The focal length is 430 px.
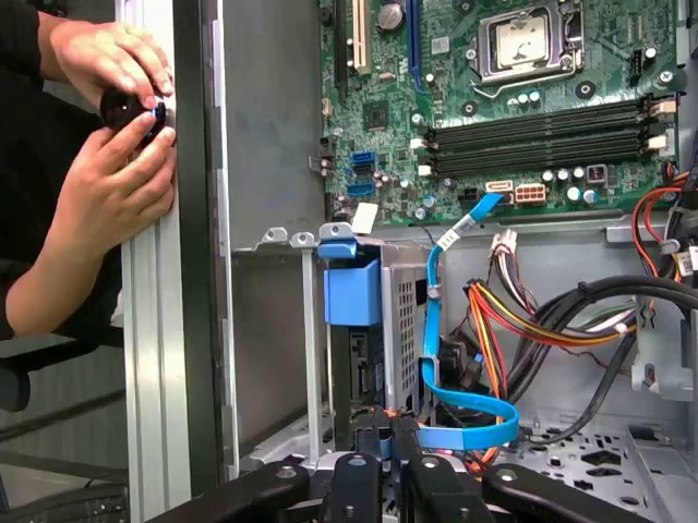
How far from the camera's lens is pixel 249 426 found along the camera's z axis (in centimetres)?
25.4

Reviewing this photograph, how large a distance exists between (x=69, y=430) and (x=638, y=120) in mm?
2081

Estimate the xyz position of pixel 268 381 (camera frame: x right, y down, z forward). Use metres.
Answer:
(-0.053, 0.077, 0.286)

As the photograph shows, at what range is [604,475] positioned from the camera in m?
0.24

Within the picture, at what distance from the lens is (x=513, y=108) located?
0.31m

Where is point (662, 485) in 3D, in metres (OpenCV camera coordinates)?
(0.164, 0.114, 0.223)

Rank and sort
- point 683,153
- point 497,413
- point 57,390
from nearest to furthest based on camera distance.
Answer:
point 497,413
point 683,153
point 57,390

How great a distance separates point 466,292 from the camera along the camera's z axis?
303 mm

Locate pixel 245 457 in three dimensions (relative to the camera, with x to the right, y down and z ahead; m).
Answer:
(-0.055, 0.103, 0.232)

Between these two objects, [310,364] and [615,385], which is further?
[615,385]

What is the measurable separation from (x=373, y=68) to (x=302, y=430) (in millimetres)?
281

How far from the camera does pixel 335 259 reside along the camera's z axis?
0.692ft

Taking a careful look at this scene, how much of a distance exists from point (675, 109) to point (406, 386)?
8.97 inches

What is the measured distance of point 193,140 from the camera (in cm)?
22.2

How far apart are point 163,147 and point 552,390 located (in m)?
0.41

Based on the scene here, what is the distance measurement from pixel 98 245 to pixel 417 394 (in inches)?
15.35

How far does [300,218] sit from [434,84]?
14.5 centimetres

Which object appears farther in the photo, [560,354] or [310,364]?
[560,354]

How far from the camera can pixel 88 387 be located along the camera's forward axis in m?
1.75

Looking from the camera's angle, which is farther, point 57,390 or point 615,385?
point 57,390

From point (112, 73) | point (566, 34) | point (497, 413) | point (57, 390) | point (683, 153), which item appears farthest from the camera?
point (57, 390)

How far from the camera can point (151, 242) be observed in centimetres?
47.5

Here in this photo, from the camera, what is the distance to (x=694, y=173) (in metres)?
0.23
